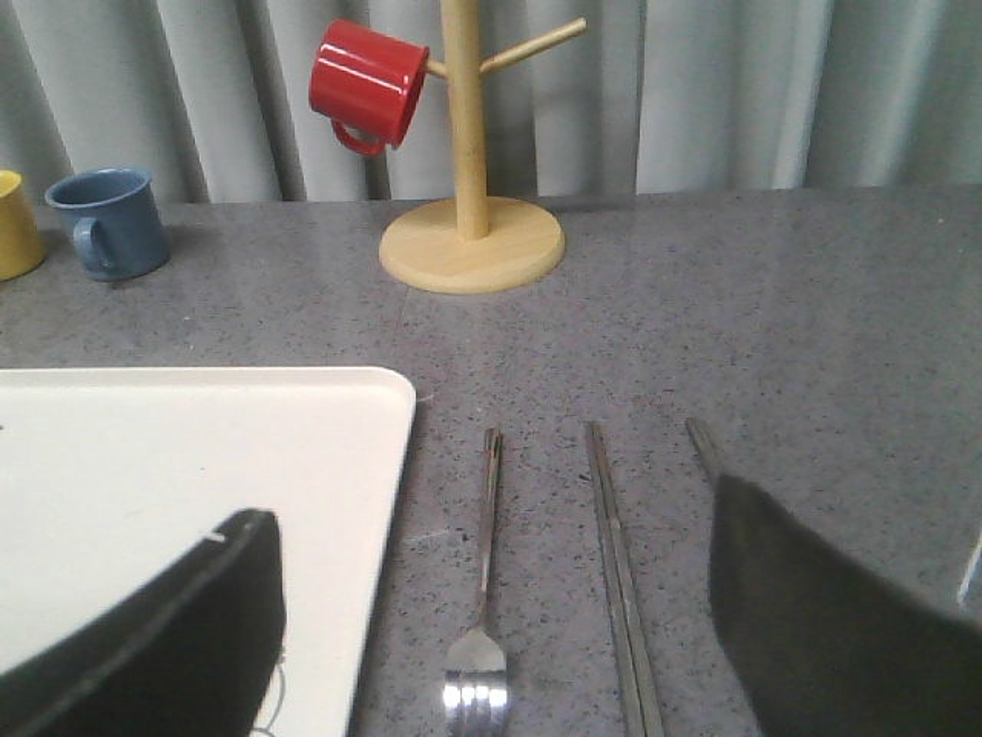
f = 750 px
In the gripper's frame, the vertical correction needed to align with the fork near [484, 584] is 14.7cm down.
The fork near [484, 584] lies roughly 23.5cm from the fingertips.
